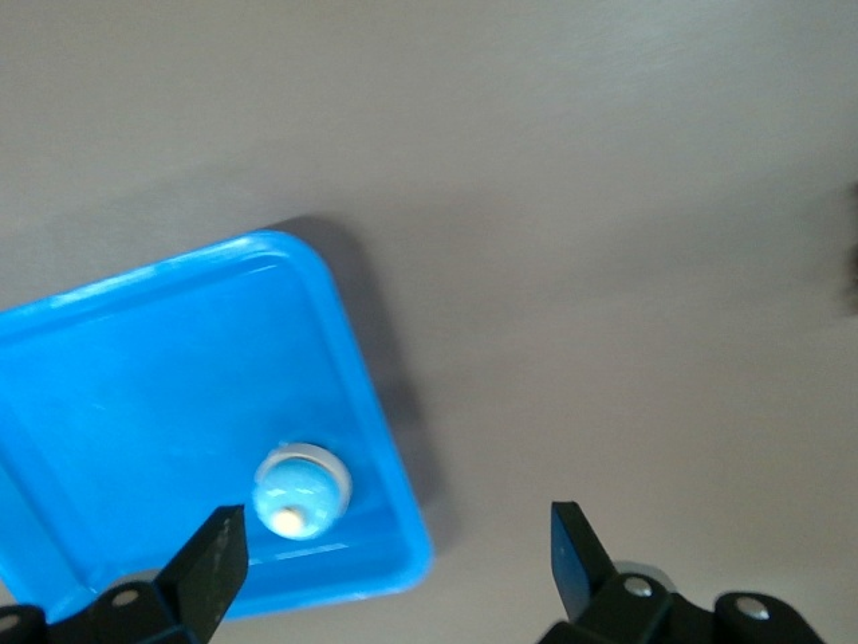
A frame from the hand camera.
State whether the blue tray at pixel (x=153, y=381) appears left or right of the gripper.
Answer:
left
